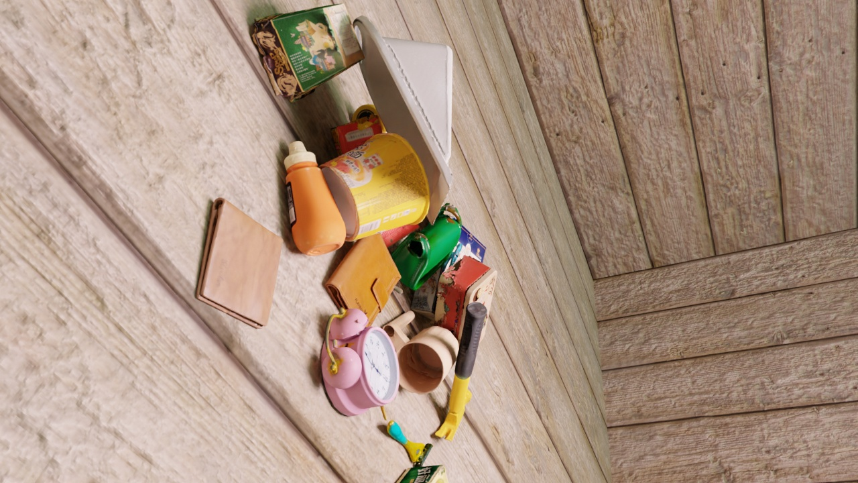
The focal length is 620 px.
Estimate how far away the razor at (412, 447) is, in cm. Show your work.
Opposite edges: (385, 426), (428, 453)
Physical size parallel to the image plane ~ 7.4 cm
Size in the image = sqrt((428 - 385)**2 + (453 - 426)**2) = 51 px
Distance = focal length * physical size / size in the image = 620 * 7.4 / 51 = 90.0 cm
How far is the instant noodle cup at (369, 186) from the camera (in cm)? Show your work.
Opposite edges: (376, 134), (408, 225)
Physical size parallel to the image plane ~ 13.1 cm
Size in the image = sqrt((408 - 376)**2 + (225 - 134)**2) = 96 px
Distance = focal length * physical size / size in the image = 620 * 13.1 / 96 = 84.6 cm
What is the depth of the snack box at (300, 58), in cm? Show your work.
Opposite edges: (261, 63), (353, 27)
Physical size parallel to the image plane ~ 13.4 cm
Size in the image = sqrt((353 - 261)**2 + (63 - 27)**2) = 99 px
Distance = focal length * physical size / size in the image = 620 * 13.4 / 99 = 83.9 cm
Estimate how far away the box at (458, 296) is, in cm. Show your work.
Opposite edges: (476, 259), (457, 340)
Physical size parallel to the image plane ~ 14.1 cm
Size in the image = sqrt((476 - 457)**2 + (340 - 259)**2) = 83 px
Distance = focal length * physical size / size in the image = 620 * 14.1 / 83 = 105.3 cm
